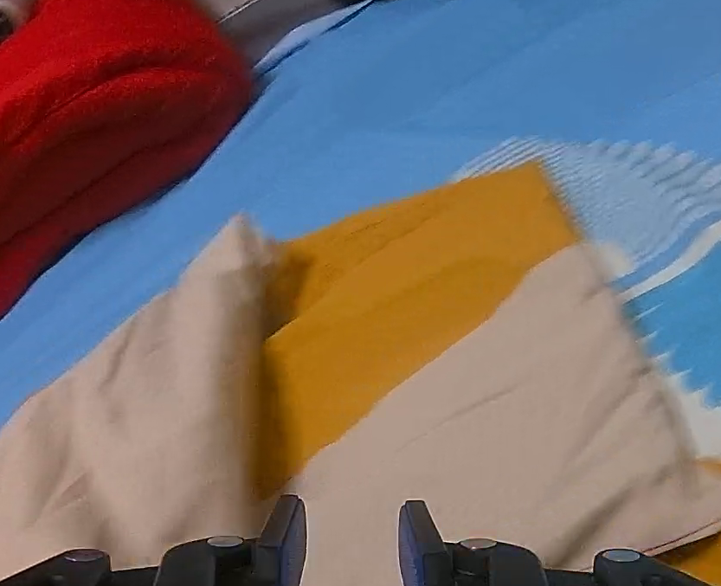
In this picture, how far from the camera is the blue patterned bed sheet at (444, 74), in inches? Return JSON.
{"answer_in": 24.1}
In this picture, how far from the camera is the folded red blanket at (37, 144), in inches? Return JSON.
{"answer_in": 25.7}
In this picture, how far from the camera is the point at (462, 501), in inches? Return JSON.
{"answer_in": 11.6}
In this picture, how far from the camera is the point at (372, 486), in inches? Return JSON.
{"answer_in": 12.8}
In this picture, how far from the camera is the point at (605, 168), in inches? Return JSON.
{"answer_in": 16.6}
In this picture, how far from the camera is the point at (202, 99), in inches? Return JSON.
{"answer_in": 27.7}
